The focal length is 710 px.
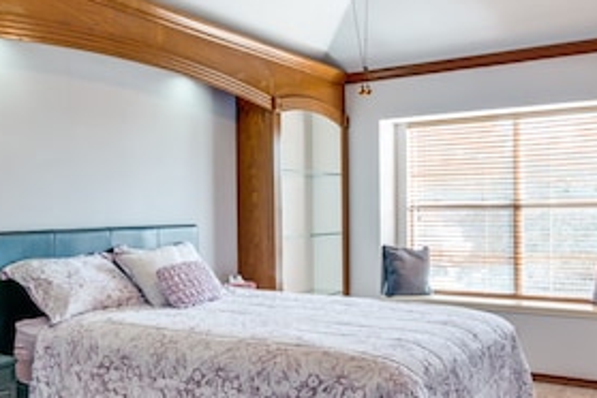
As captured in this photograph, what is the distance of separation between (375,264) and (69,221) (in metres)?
2.97

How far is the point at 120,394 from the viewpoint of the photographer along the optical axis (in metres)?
2.91

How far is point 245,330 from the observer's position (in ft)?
9.74

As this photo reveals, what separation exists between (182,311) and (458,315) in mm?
1329

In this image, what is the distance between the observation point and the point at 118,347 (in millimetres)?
2968

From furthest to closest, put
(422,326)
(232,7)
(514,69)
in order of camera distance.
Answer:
(514,69)
(232,7)
(422,326)

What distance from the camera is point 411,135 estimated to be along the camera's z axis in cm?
639

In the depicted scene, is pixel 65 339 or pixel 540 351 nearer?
pixel 65 339

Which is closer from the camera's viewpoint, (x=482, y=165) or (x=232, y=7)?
(x=232, y=7)

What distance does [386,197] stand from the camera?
629 cm

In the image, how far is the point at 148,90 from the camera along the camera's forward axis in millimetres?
4612

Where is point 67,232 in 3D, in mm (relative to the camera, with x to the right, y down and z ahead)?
(-1299, 187, 3890)

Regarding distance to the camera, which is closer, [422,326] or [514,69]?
[422,326]

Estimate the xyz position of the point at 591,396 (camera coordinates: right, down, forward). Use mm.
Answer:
(1976, 1349, 5012)

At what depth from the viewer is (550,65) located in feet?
17.9

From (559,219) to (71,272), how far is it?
3.91 metres

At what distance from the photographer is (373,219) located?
20.3ft

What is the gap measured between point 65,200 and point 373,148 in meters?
2.99

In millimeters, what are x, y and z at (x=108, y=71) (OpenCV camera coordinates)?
(-1177, -781, 4299)

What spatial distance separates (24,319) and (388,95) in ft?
12.2

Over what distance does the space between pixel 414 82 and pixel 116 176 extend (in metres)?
2.77

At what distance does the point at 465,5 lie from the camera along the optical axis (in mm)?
5195

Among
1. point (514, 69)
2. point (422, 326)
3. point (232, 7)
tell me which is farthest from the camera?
point (514, 69)
